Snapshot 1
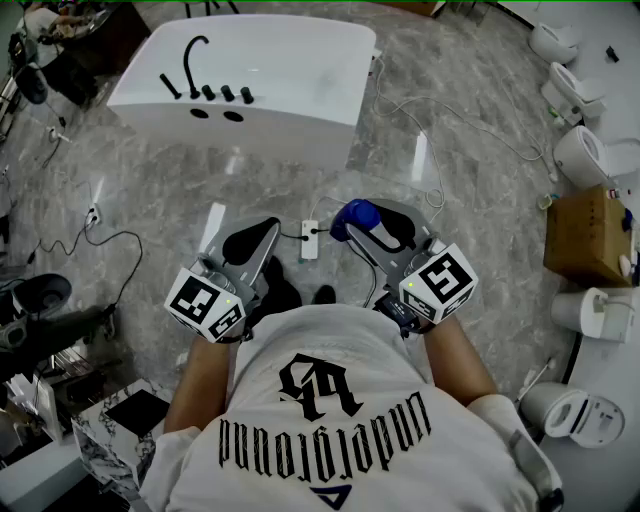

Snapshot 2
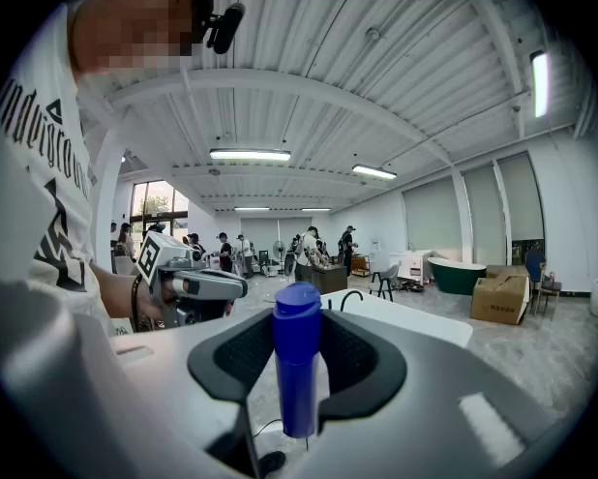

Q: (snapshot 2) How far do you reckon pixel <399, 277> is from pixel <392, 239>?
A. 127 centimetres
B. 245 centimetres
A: A. 127 centimetres
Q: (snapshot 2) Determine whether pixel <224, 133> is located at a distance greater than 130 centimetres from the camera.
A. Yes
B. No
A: A. Yes
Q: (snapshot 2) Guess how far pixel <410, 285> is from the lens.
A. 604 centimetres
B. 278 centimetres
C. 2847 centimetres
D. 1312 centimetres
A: B. 278 centimetres
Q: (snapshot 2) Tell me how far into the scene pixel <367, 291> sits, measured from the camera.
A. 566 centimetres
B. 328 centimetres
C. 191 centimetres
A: B. 328 centimetres
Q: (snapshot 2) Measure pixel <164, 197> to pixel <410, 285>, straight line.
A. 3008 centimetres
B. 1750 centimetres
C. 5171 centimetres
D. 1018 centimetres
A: D. 1018 centimetres
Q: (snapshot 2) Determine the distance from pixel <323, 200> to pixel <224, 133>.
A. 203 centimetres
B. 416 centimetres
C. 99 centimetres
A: B. 416 centimetres
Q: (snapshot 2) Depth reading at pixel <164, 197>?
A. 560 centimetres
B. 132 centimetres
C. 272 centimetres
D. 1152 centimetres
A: A. 560 centimetres
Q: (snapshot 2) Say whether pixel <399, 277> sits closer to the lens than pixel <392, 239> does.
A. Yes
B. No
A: A. Yes
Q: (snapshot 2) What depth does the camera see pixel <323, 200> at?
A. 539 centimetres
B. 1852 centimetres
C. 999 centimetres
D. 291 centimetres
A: A. 539 centimetres
